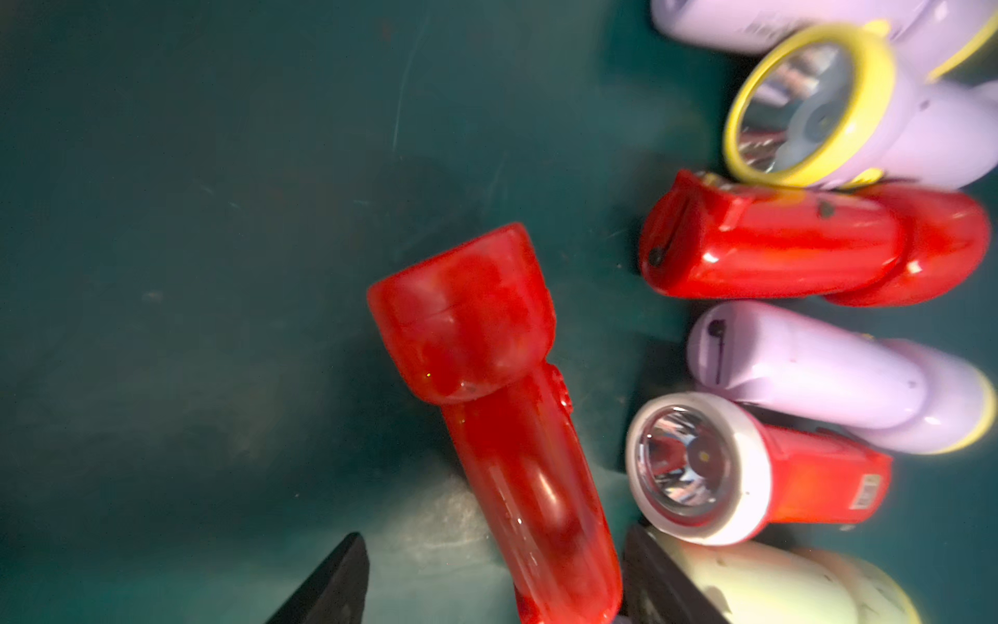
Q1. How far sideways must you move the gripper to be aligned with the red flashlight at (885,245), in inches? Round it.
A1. 5 in to the right

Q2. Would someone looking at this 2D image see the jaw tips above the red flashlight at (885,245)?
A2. no

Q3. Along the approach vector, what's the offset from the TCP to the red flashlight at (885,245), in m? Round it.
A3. 0.06 m

